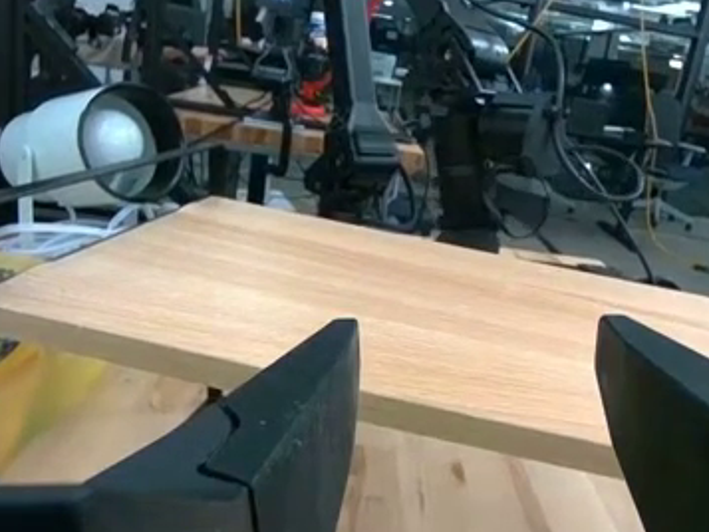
From where the picture was taken, the board @ (455, 338) is about 0.272 metres away.
